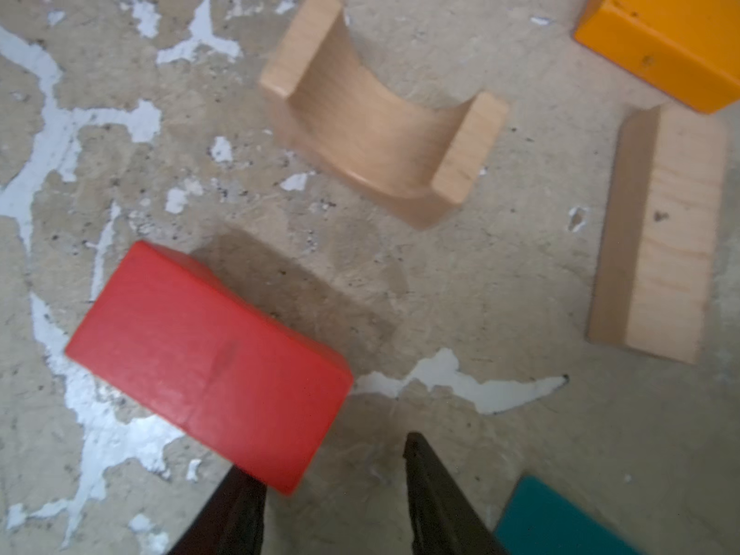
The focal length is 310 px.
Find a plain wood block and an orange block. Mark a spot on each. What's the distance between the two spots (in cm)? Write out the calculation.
Plain wood block: at (663, 206), depth ≈ 9.9 cm
Orange block: at (694, 47), depth ≈ 10.4 cm
Difference in the image plane ≈ 5.4 cm
Depth difference = 10.4 - 9.9 = 0.5 cm
Distance = sqrt(difference in the image plane^2 + depth difference^2) = sqrt(5.4^2 + 0.5^2) = 5.4 cm
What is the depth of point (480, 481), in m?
0.102
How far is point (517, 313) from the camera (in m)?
0.107
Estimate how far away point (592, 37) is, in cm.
11.2
